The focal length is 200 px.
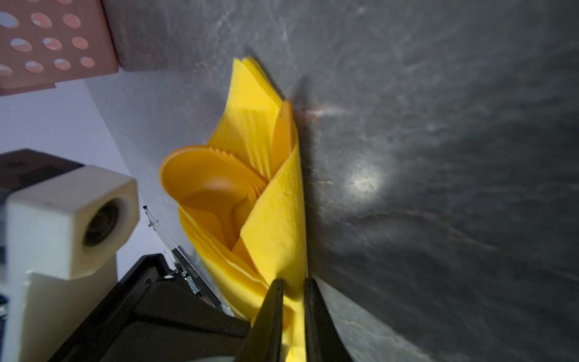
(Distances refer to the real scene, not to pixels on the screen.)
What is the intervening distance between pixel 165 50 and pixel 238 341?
155 mm

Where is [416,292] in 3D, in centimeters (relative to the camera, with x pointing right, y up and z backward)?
(4.0, -3.6, -6.6)

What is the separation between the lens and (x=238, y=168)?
0.10m

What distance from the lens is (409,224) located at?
0.06 m

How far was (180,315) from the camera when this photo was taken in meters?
0.11

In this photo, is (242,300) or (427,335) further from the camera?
(242,300)

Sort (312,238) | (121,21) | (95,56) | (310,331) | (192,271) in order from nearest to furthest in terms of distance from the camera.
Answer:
1. (310,331)
2. (312,238)
3. (121,21)
4. (95,56)
5. (192,271)

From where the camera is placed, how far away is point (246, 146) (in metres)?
0.09

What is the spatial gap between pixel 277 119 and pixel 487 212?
0.203ft

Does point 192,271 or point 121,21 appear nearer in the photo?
point 121,21

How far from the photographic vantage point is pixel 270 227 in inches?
3.27

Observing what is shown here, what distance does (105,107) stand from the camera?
365 millimetres

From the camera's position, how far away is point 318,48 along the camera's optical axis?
0.184 feet

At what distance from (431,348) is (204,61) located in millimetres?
141

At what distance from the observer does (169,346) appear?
97mm

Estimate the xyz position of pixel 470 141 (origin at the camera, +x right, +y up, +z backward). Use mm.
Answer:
(37, 6, -42)

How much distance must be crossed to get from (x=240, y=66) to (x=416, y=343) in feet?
0.38

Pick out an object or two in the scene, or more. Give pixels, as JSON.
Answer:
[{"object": "round-bowled spoon", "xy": [204, 182]}]
